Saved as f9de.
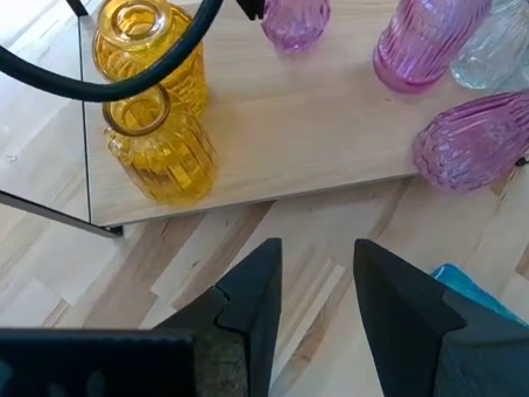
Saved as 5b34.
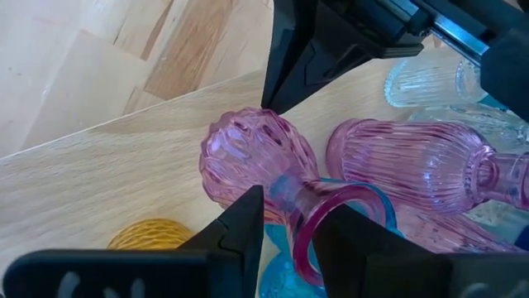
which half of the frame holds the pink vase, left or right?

right

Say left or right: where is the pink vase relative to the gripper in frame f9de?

right

